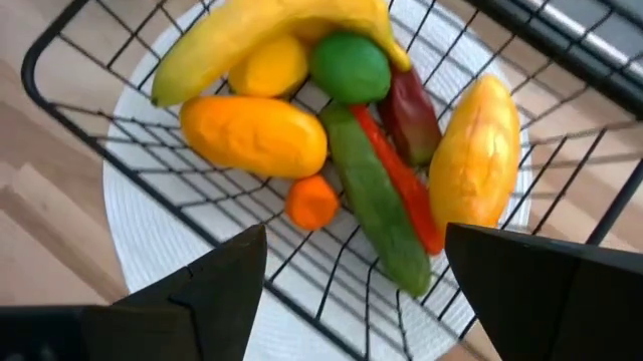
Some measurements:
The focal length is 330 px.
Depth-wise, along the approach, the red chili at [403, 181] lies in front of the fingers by 13.8 centimetres.
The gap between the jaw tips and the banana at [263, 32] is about 17.3 centimetres.
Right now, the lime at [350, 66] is 15.9 centimetres from the gripper tips.
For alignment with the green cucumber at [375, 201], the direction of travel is right.
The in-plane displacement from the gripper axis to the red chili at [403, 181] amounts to 4.6 centimetres right and 3.2 centimetres down.
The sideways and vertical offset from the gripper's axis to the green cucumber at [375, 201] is 2.3 centimetres right and 4.3 centimetres down.
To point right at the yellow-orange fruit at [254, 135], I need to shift 6.3 centimetres left and 0.5 centimetres up.
